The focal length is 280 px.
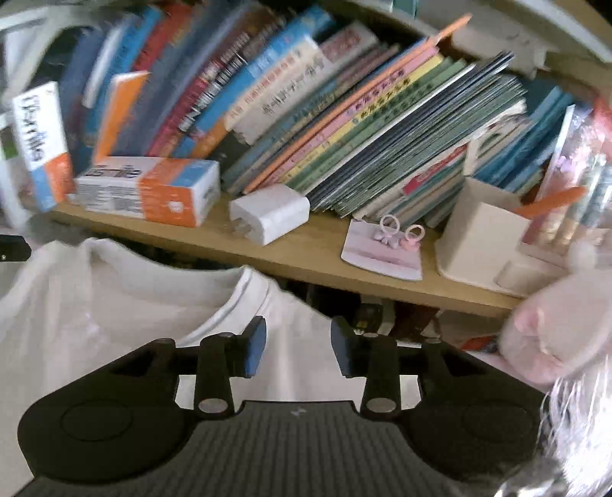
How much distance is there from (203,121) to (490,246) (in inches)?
10.11

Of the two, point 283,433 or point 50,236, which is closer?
point 283,433

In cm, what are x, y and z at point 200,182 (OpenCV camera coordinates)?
(-7.8, -5.9, 22.0)

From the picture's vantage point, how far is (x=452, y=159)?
19.7 centimetres

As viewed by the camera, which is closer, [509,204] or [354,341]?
[354,341]

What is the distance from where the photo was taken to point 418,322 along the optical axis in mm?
326

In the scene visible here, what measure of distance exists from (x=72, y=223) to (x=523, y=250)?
45.1 centimetres

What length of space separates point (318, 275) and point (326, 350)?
0.055 meters

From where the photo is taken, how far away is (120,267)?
218 millimetres

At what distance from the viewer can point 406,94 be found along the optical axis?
18.0 centimetres

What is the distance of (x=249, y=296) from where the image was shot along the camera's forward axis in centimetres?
19.4

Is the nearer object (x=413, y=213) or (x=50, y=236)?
(x=413, y=213)

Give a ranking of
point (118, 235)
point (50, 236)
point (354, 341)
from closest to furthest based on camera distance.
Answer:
point (354, 341) < point (118, 235) < point (50, 236)

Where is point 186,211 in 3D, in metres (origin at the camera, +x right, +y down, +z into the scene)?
(-0.090, -0.036, 0.223)

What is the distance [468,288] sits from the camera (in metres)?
0.203

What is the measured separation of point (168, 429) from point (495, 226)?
0.723 ft

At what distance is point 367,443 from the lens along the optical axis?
0.045 m

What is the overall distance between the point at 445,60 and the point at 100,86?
0.321 m

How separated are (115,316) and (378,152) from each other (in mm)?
248

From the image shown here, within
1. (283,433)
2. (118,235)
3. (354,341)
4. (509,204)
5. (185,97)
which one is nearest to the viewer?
(283,433)

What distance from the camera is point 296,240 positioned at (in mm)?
231

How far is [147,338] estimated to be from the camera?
18.2 centimetres

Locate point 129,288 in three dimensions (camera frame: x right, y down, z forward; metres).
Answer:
(-0.140, 0.028, 0.209)
